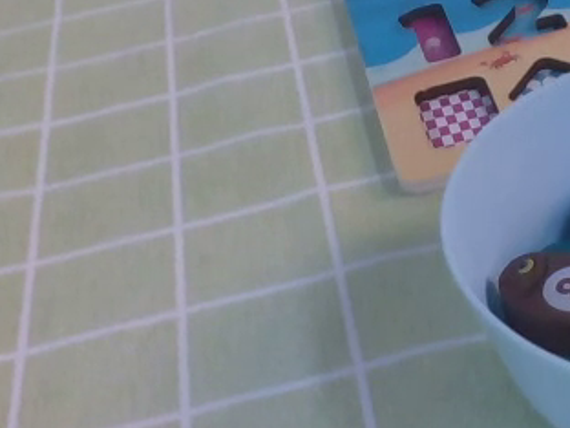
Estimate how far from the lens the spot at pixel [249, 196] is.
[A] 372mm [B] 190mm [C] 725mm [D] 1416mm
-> A
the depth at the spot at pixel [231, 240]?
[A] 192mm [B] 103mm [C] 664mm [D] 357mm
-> D
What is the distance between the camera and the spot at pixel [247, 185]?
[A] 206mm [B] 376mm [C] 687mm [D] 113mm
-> B
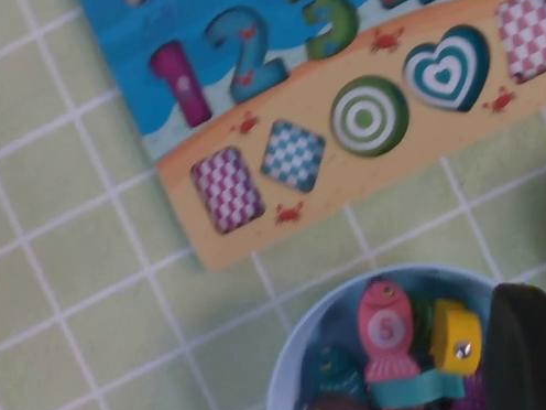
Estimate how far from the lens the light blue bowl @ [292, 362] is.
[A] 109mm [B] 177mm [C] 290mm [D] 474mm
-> C
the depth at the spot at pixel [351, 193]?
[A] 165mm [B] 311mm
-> B
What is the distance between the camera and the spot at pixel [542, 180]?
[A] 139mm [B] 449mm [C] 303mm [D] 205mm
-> C
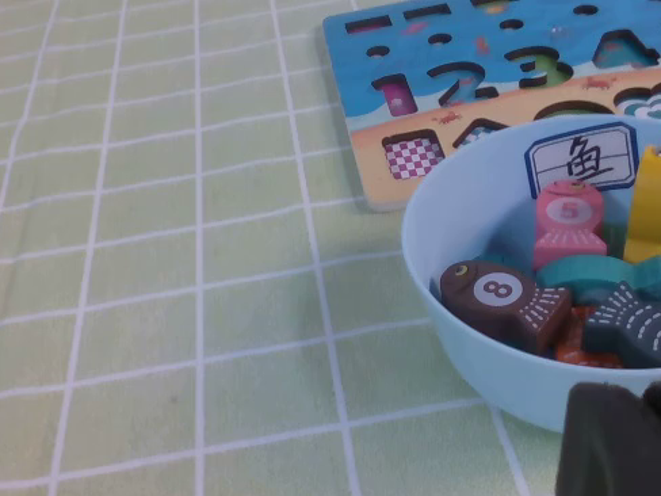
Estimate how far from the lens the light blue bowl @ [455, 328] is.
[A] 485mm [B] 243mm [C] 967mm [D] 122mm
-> B
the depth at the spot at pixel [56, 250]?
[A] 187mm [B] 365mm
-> B
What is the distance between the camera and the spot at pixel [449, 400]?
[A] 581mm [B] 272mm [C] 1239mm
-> B
